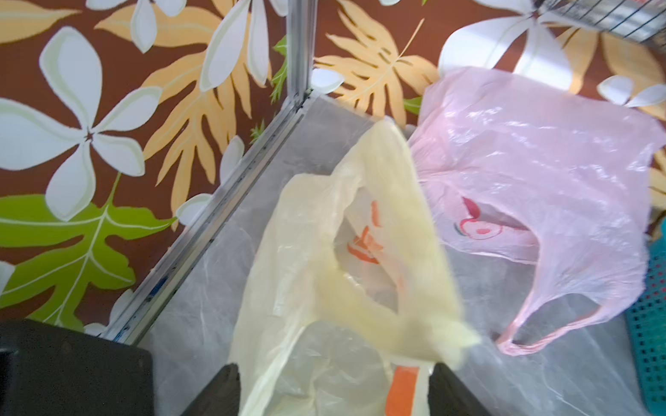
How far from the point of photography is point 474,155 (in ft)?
1.30

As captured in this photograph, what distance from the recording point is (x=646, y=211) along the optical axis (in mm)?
374

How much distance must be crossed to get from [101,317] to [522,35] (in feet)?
2.07

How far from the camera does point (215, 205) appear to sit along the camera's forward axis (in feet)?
1.55

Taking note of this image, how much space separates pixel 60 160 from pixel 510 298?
533mm

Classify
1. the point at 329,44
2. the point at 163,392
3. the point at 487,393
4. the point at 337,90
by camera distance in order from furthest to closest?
the point at 337,90 > the point at 329,44 > the point at 487,393 > the point at 163,392

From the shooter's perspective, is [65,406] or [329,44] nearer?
[65,406]

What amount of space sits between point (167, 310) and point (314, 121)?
36.5 cm

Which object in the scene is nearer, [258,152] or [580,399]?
[580,399]

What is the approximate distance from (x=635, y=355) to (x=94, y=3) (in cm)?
69.7

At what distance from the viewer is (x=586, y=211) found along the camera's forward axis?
374mm

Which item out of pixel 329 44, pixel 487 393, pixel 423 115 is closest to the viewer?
pixel 487 393

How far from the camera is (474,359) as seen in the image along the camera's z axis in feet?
1.20

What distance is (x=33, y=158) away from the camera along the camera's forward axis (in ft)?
0.70

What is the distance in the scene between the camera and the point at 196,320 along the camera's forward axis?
0.35m

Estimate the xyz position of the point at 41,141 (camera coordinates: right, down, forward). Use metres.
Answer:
(-0.215, -0.046, 0.214)

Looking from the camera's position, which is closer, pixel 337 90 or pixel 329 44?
pixel 329 44

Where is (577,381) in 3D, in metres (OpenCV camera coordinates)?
(0.320, 0.213, 0.368)

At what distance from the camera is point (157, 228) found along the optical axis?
0.38 metres

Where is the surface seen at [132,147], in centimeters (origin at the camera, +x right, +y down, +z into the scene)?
(-20.2, -5.6, 29.2)

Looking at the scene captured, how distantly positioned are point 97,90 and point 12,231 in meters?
0.12

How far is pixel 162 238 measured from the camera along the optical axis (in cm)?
39.9

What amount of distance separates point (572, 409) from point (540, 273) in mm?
161
